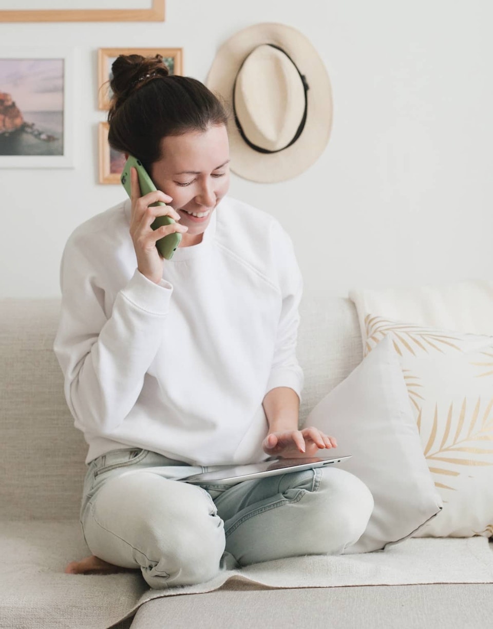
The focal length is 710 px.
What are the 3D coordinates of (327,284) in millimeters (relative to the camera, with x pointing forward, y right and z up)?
(2195, 251, 93)

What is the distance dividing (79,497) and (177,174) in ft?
2.55

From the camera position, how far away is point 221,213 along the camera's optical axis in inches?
58.1

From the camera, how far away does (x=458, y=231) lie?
218 centimetres

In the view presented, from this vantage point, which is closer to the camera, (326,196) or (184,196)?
(184,196)

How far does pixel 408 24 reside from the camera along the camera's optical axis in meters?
2.13

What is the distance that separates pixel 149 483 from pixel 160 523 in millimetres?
90

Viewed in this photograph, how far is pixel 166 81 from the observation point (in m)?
1.28

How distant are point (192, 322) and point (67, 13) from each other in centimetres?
124

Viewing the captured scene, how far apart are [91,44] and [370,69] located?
0.84 m

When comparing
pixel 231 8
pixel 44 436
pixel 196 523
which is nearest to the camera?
pixel 196 523

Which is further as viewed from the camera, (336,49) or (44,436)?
(336,49)

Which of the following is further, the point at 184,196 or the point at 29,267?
the point at 29,267

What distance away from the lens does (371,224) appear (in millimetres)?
2180

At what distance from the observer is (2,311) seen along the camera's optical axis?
1681 millimetres

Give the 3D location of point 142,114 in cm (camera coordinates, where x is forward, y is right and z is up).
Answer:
(126, -18, 35)

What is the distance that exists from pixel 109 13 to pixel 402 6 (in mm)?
877

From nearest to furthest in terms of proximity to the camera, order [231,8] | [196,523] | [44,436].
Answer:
1. [196,523]
2. [44,436]
3. [231,8]

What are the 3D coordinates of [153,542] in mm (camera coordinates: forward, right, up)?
(1114, -146, -358)

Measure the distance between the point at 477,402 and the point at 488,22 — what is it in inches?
50.4

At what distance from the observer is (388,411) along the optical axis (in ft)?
4.64

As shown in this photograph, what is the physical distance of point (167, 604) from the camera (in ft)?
3.43

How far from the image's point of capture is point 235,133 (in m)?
2.13
